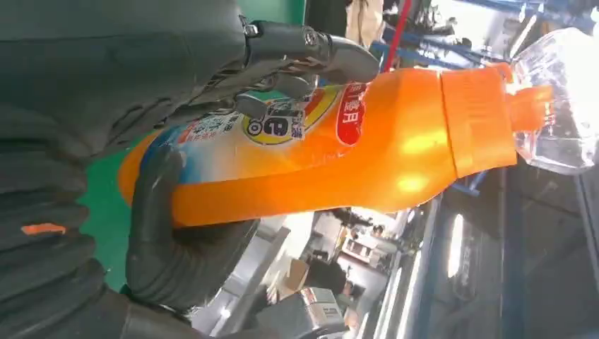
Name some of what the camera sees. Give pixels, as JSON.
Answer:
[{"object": "bottle", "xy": [352, 148]}]

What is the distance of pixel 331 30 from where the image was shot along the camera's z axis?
898 mm
